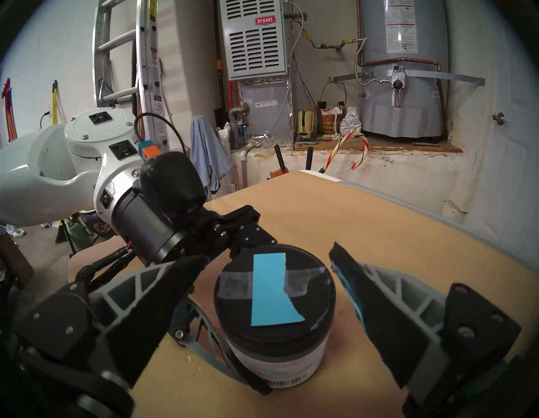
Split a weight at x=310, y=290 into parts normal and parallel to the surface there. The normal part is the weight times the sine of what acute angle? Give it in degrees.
77
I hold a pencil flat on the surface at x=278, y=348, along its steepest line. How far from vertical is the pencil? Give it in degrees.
10
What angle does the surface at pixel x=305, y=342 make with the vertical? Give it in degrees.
8
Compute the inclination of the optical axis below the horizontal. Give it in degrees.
32
